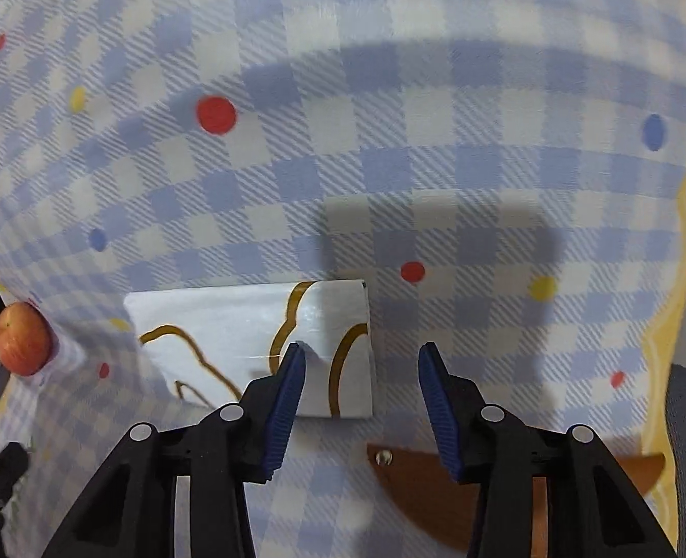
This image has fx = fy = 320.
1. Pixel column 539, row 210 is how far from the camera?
That's 94 millimeters.
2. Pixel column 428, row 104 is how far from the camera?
That's 81 millimeters.
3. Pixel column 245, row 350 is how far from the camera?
That's 132 millimeters.
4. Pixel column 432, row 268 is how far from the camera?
That's 116 millimeters.
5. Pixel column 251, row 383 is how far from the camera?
That's 94 millimeters.
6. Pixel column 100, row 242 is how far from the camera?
That's 121 millimeters.
